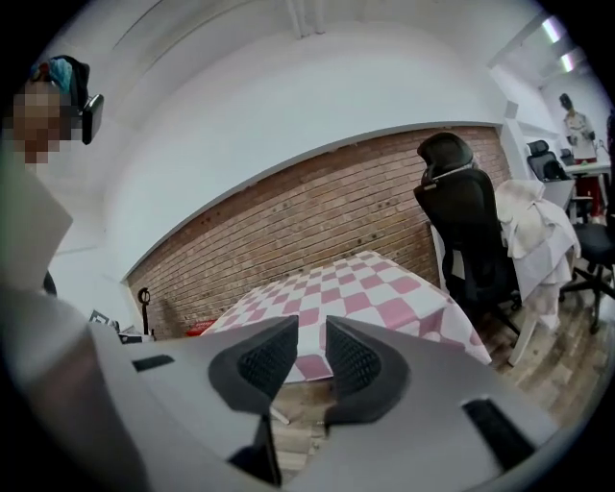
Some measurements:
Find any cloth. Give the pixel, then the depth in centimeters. <356, 288>, 45 cm
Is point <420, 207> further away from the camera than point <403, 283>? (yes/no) Yes
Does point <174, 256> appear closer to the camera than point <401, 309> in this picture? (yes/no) No
